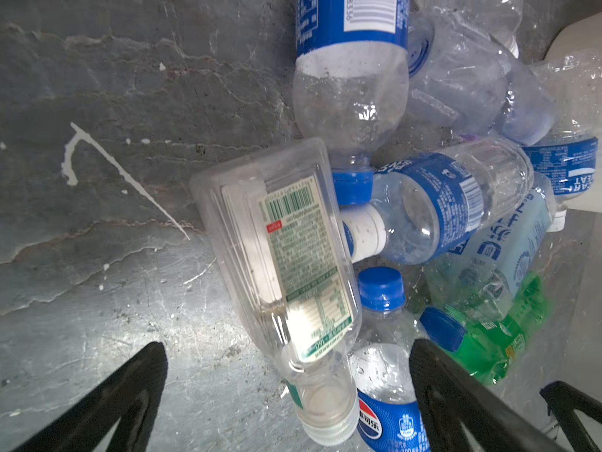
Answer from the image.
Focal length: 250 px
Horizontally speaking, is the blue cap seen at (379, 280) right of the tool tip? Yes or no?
Yes
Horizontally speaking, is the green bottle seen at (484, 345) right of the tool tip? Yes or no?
Yes
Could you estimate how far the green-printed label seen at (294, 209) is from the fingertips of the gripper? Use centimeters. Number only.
5.3
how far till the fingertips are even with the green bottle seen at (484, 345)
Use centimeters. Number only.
8.1
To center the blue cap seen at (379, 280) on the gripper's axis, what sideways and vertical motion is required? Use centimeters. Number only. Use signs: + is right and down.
(6.1, 2.5)
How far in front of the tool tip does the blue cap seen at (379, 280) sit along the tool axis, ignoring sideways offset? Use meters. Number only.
0.071
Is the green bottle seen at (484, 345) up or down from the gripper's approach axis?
down
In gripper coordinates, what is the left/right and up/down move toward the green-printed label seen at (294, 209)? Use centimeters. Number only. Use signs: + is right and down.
(0.3, -4.4)
